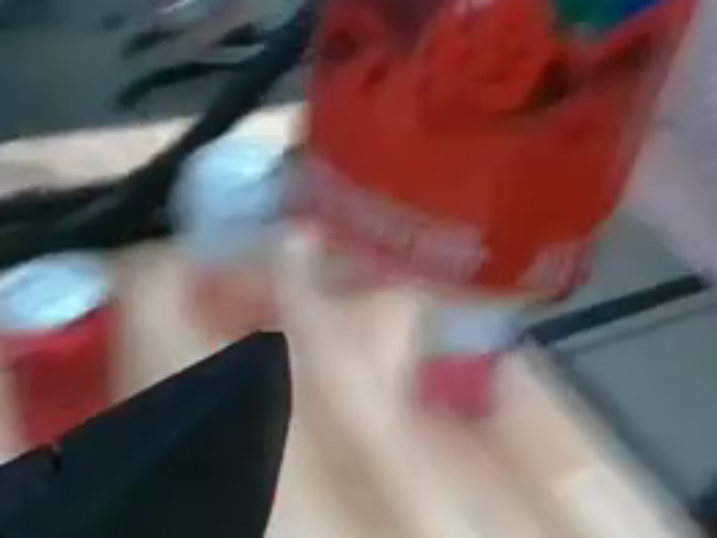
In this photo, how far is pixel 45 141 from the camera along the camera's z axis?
0.84 meters

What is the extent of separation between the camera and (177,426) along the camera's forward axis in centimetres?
8.3

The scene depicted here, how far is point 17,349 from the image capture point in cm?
46.6

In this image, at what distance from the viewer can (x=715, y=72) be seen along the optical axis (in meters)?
2.56

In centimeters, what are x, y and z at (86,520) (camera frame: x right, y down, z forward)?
(-1.9, 1.8, 6.7)

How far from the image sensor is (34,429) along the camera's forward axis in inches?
19.74

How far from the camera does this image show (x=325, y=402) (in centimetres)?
61.2

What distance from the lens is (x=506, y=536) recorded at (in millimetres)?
520

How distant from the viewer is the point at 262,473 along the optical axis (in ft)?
0.33

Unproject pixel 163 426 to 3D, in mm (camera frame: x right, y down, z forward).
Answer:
(-17, 14, 83)

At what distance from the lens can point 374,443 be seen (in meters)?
0.58

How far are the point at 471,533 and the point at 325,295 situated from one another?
0.25m

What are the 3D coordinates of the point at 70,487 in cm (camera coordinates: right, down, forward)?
(-2.1, 1.6, 7.2)

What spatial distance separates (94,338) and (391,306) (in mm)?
280

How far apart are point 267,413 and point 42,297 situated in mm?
406
